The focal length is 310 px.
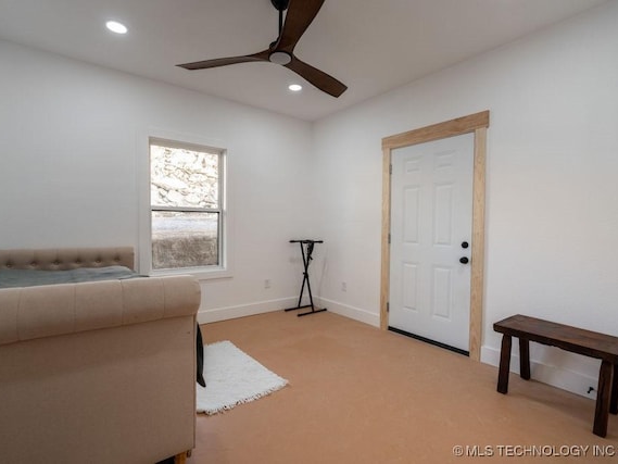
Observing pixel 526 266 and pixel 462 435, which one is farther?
pixel 526 266

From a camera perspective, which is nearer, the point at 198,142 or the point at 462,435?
the point at 462,435

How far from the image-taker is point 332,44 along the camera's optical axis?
2.58 meters

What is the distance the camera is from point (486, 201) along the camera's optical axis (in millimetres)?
2719

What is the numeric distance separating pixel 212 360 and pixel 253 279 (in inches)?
58.8

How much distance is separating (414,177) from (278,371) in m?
2.29

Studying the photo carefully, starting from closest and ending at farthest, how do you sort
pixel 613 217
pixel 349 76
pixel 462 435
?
pixel 462 435 → pixel 613 217 → pixel 349 76

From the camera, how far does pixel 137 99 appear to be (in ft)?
10.4

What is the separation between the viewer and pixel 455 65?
9.59ft

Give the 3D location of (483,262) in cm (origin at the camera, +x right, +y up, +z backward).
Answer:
(151, -26, -273)

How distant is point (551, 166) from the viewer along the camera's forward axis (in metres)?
2.37

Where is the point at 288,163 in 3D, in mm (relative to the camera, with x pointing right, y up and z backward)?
(-292, 950, -4327)

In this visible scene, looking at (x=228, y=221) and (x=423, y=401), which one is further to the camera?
(x=228, y=221)

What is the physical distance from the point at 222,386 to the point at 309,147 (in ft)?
11.0

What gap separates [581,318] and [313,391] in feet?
6.40

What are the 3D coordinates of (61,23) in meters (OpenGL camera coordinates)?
(-1.87, 1.57, -2.32)

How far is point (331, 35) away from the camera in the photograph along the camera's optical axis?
246 cm

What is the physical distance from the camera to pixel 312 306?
4213mm

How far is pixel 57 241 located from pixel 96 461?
2260 millimetres

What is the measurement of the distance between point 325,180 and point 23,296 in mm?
3633

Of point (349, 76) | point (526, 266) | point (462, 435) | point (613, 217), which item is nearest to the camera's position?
point (462, 435)

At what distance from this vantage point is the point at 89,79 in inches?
114

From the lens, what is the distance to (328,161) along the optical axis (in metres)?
4.29
